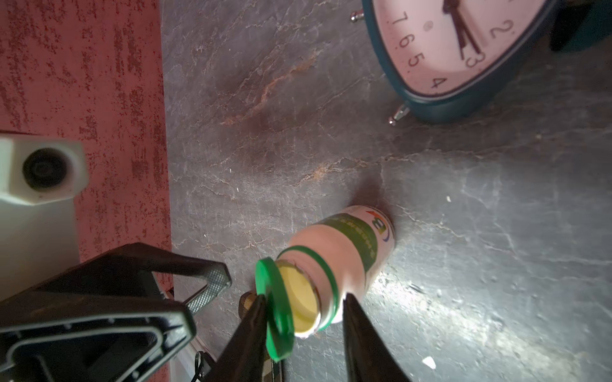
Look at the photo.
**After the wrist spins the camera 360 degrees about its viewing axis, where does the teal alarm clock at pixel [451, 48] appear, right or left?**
right

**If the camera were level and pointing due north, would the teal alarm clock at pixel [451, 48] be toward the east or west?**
east

